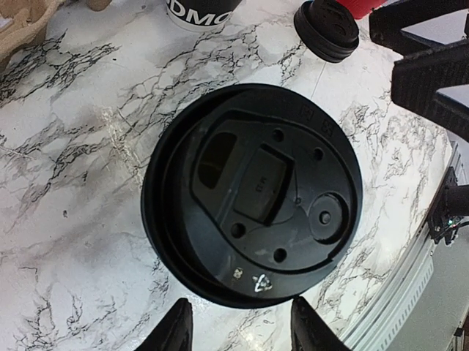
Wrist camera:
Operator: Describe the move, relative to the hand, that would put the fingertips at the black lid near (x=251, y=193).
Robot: 3 millimeters right, 52 millimeters up and 5 millimeters forward.
